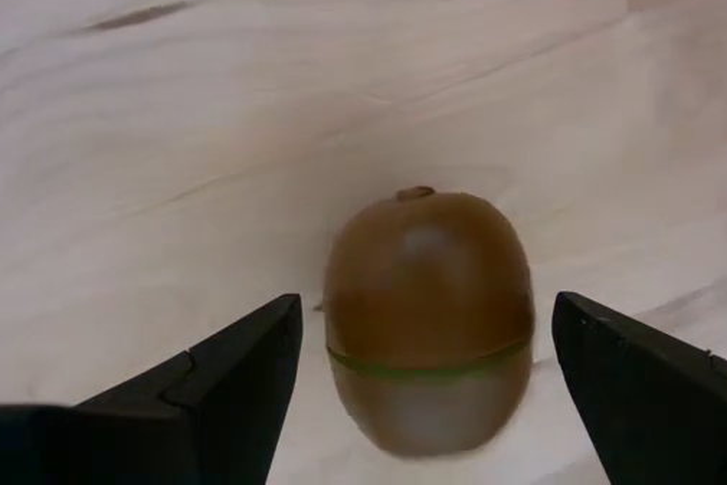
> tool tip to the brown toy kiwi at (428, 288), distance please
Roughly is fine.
I estimate 0.02 metres.
